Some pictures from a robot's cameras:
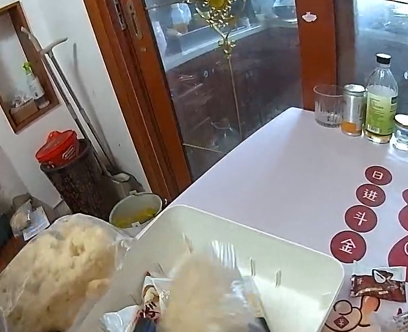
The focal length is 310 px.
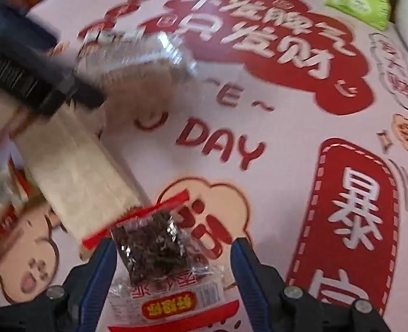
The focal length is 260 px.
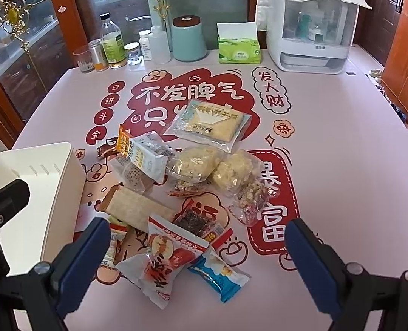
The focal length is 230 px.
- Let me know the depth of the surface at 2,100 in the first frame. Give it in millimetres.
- The surface at 2,100 in the first frame sits about 1205 mm away.
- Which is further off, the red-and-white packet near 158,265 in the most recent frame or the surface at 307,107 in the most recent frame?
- The surface at 307,107 in the most recent frame.
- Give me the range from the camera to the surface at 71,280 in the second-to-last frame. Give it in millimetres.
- 80 mm, roughly.
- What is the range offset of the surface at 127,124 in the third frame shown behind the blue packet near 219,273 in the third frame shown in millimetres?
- The surface at 127,124 in the third frame shown sits 223 mm further back.
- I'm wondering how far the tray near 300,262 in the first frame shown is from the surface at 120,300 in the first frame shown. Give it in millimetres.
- Looks like 227 mm.
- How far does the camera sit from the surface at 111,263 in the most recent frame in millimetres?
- Close to 313 mm.
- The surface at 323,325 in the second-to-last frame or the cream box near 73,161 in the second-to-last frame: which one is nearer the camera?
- Looks like the surface at 323,325 in the second-to-last frame.
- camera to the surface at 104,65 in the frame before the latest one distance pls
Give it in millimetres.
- About 193 mm.
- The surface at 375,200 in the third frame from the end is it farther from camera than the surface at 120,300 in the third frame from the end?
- Yes
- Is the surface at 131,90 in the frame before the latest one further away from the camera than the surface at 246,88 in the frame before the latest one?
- No
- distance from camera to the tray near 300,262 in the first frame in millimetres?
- Maybe 326 mm.
